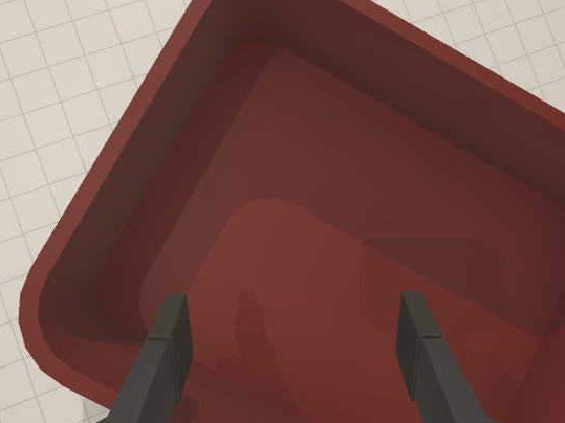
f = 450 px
So is the bin at pixel (323, 223) further from the camera than 14 centimeters, would you say? Yes or no? -> yes
Give me the depth of pixel (3, 245). -> 19.9 centimeters
How much more distant from the viewpoint is pixel (12, 243) than pixel (561, 136)? -> 3.5 centimeters
Quick one: depth of pixel (385, 191)? -> 21.4 centimeters
What is the depth value of pixel (502, 308)? -> 21.7 centimeters
The bin at pixel (323, 223) to pixel (561, 136), how far? -> 10.1 centimeters
